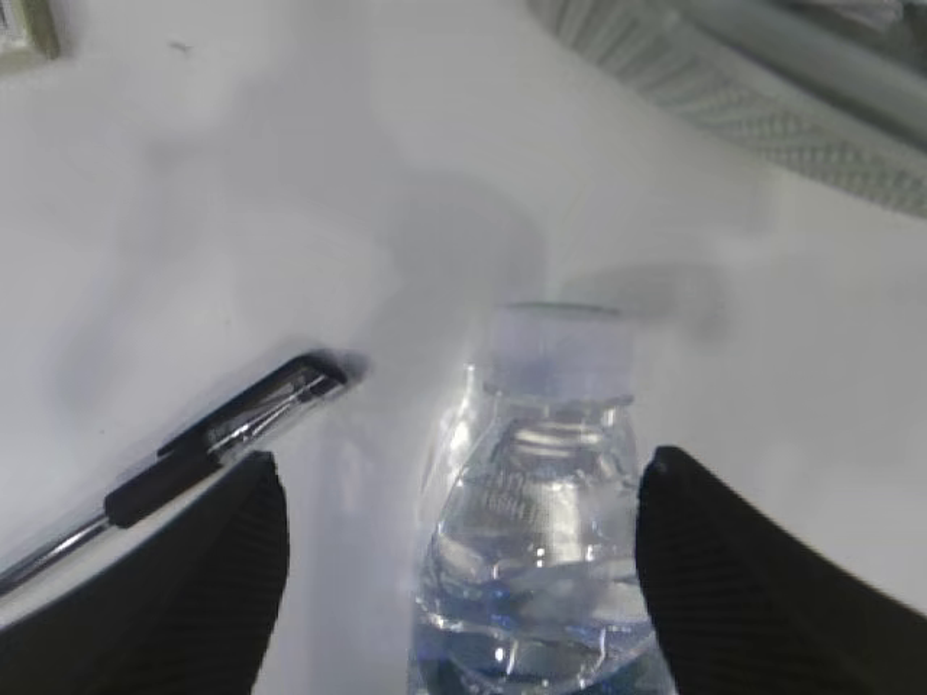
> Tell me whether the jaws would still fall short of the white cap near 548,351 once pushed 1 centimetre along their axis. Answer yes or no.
Yes
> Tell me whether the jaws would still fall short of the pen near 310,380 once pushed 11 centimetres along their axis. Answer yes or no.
No
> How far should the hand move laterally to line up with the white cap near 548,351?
Looks like 1.9 centimetres right.
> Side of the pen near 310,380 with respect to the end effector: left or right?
The answer is left.
